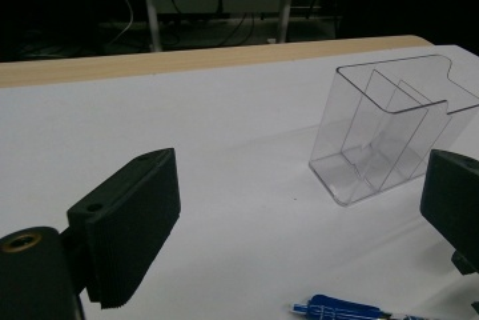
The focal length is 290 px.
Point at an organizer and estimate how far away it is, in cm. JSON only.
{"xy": [381, 139], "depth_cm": 20.0}
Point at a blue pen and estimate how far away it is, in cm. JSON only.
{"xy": [331, 307], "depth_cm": 18.7}
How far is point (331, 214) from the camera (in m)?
0.249
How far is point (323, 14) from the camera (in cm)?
234.9
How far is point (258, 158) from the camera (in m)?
0.283
